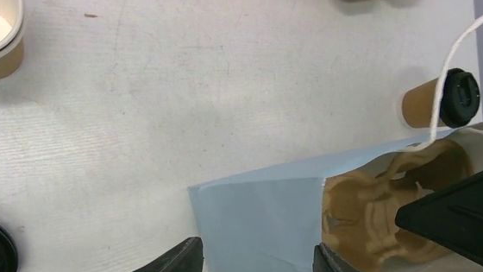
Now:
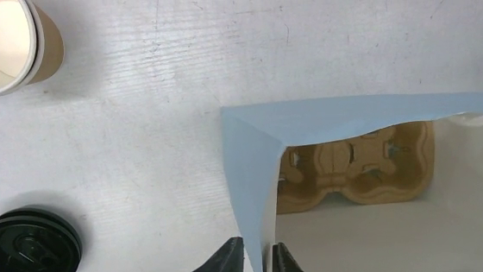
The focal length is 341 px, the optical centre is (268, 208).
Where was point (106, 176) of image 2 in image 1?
[54, 183]
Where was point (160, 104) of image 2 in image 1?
[116, 116]
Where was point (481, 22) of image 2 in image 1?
[364, 75]
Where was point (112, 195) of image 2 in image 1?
[59, 204]
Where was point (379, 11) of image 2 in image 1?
[295, 59]
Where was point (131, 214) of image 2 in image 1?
[79, 225]
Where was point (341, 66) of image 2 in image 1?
[271, 96]
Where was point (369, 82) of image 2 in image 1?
[294, 111]
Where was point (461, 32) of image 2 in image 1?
[352, 80]
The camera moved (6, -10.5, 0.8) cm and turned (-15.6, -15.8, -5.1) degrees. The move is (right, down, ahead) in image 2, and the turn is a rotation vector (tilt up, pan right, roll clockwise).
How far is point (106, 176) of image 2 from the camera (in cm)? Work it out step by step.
In image 1: (54, 183)
Lens distortion: small
Without the rotation = (54, 183) rotated by (15.6, 15.8, 5.1) degrees = (167, 80)
Disparity in y = 80 - 176 = -96 px
Pixels from centre = 80 - 208 = -128 px
Depth = (focal length * move down - pixels from centre * move ahead) / disparity = (341 * (-10.5) - (-128) * 0.8) / (-96) = (-3580.5 - (-102.4)) / (-96) = -3478.1 / (-96) = 36.2 cm
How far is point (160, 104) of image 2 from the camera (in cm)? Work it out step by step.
In image 1: (116, 116)
Lens distortion: small
Without the rotation = (116, 116) rotated by (15.6, 15.8, 5.1) degrees = (221, 8)
Disparity in y = 8 - 104 = -96 px
Pixels from centre = 8 - 208 = -200 px
Depth = (focal length * move down - pixels from centre * move ahead) / disparity = (341 * (-10.5) - (-200) * 0.8) / (-96) = (-3580.5 - (-160)) / (-96) = -3420.5 / (-96) = 35.6 cm
